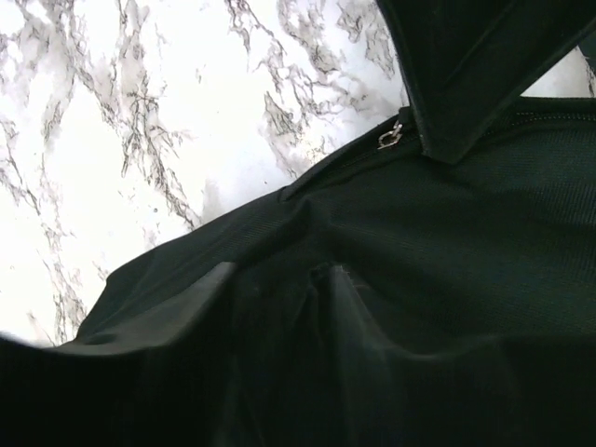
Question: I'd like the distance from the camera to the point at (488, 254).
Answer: 15.3cm

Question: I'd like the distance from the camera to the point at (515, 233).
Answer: 15.3cm

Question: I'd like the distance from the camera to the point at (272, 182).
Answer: 29.6cm

